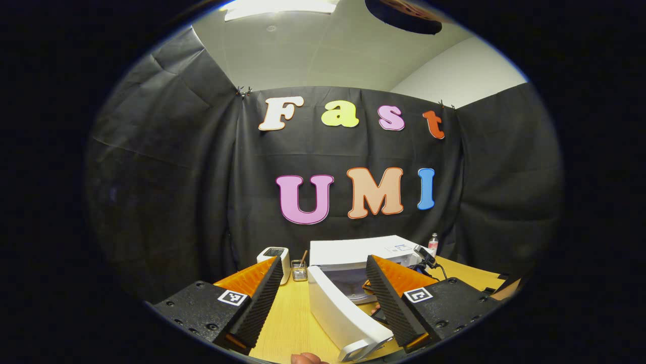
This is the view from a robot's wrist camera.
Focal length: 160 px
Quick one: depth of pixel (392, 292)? 7.7 centimetres
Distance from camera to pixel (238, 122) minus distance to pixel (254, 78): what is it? -66.8 centimetres
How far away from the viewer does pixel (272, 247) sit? 72.2 centimetres
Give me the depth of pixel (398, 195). 85.2 centimetres
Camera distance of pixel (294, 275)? 65.1 centimetres
